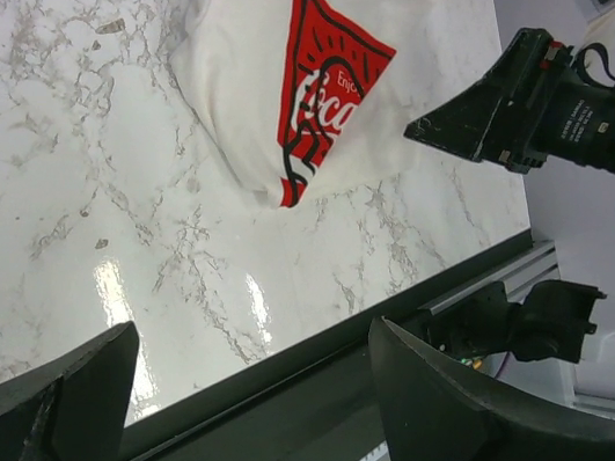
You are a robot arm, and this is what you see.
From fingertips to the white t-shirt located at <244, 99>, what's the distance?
29.0 centimetres
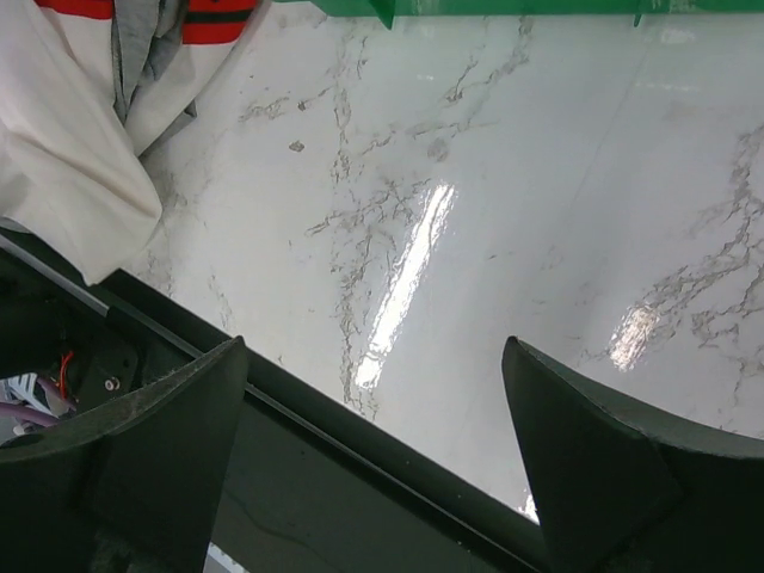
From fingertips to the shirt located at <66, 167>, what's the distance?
29.0 centimetres
